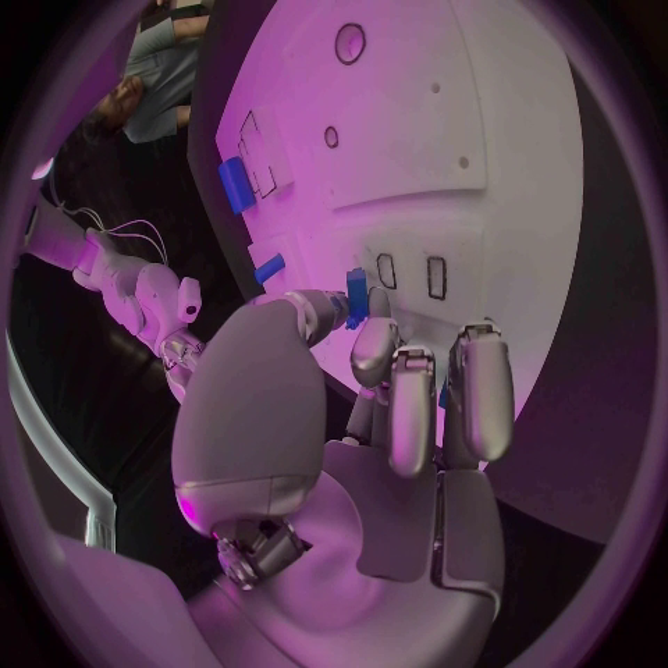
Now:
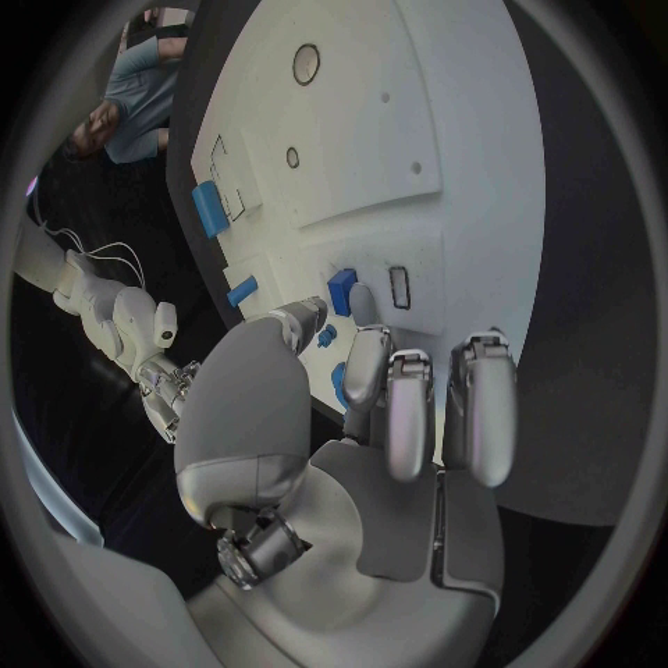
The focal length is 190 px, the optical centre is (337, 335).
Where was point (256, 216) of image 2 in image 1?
[287, 194]
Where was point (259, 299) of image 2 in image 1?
[286, 278]
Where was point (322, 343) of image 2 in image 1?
[350, 325]
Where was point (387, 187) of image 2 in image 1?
[432, 177]
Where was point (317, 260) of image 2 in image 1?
[352, 243]
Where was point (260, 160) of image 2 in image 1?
[294, 138]
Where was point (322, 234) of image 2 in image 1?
[358, 217]
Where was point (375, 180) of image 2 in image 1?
[419, 168]
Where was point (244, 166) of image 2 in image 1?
[276, 143]
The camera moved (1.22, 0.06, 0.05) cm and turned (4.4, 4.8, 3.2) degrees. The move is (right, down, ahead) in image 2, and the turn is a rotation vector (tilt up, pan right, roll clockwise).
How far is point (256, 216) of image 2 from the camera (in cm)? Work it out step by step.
Same point in image 1: (287, 194)
Lens distortion: too large to triangulate
Depth ≈ 16.8 cm
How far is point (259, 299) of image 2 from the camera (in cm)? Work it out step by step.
Same point in image 1: (286, 278)
Lens distortion: too large to triangulate
Depth ≈ 23.3 cm
